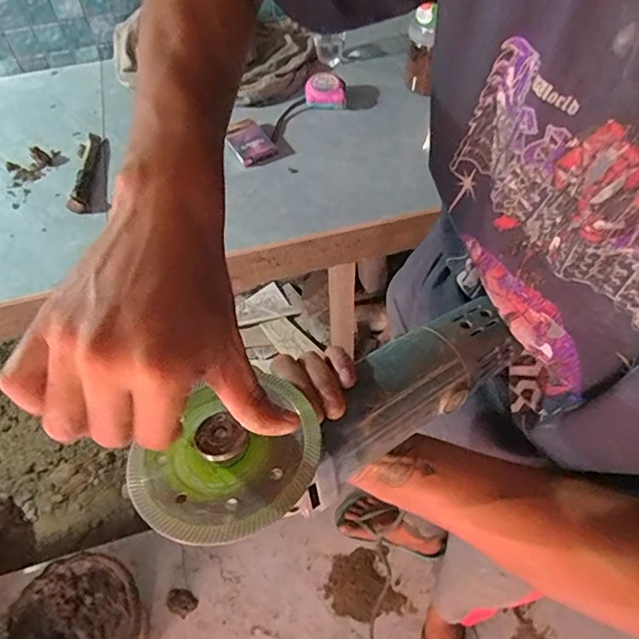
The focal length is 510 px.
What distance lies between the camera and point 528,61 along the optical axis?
256 mm

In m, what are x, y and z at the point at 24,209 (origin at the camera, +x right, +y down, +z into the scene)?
(-0.439, -0.163, 0.753)

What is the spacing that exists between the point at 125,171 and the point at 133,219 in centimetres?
3.1

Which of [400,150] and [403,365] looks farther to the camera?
[400,150]

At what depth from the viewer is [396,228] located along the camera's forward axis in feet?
2.515

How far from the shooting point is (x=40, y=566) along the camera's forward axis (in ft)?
4.176

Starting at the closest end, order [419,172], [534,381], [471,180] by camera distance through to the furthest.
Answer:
[471,180] → [534,381] → [419,172]

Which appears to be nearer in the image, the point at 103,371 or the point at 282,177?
the point at 103,371

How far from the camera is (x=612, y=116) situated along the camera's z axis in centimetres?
22.5

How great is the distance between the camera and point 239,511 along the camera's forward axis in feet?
0.846

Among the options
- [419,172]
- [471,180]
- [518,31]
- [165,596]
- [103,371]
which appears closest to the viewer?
[103,371]

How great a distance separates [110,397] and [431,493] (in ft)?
0.753

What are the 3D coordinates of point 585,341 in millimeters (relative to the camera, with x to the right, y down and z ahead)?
(148, 13, 283)

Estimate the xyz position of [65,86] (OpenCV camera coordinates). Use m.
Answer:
(-0.489, -0.448, 0.978)

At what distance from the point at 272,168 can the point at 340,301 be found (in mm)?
548

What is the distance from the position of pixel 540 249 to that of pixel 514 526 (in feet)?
0.556

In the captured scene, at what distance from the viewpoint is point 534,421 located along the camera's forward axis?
1.131 feet

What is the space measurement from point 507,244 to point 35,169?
78.4cm

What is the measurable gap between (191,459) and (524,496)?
0.674 feet

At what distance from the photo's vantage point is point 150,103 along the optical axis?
273 millimetres

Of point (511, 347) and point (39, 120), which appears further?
point (39, 120)

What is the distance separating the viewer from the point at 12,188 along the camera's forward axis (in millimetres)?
778

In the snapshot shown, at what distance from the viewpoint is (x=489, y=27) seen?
0.262 metres
